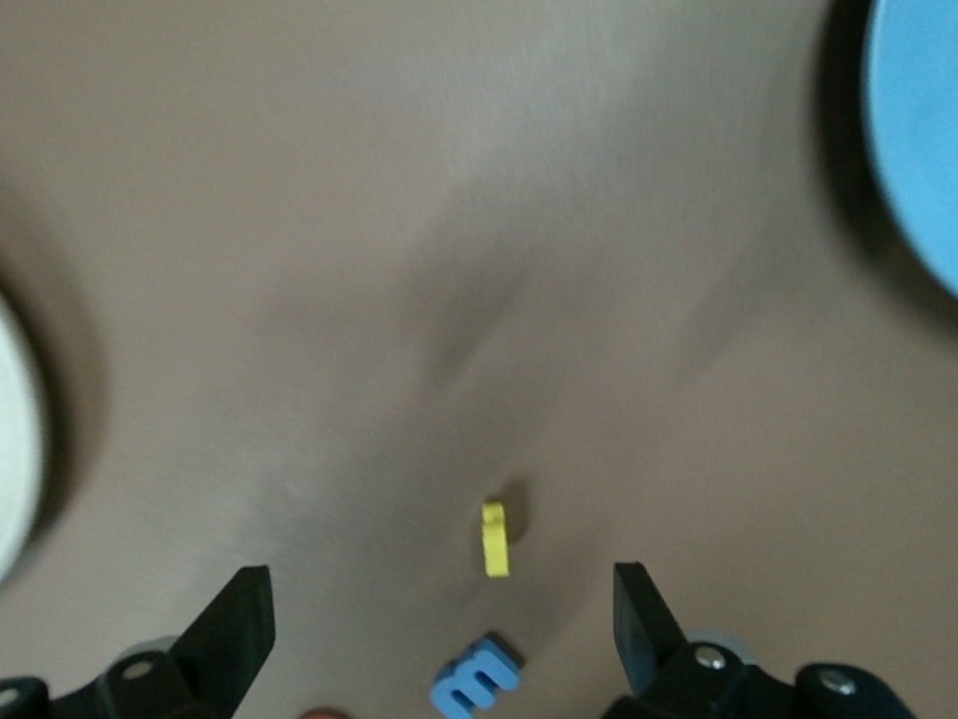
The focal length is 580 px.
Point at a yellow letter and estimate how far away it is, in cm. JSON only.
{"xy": [497, 539], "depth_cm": 21.8}
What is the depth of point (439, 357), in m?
0.225
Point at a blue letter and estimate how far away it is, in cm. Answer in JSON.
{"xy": [479, 677], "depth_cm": 24.8}
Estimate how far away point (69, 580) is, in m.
0.248
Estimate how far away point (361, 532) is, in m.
0.241
